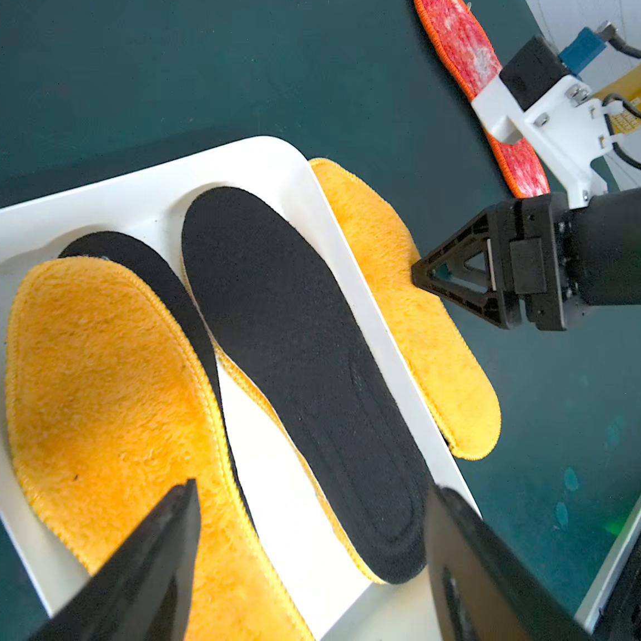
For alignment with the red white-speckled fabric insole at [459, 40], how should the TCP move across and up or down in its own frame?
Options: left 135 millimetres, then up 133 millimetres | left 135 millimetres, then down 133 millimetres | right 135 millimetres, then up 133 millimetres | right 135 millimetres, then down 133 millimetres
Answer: right 135 millimetres, then up 133 millimetres
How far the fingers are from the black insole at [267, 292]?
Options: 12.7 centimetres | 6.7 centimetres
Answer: 12.7 centimetres
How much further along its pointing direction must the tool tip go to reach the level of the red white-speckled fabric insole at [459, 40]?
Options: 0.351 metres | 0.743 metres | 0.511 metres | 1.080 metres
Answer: 0.351 metres
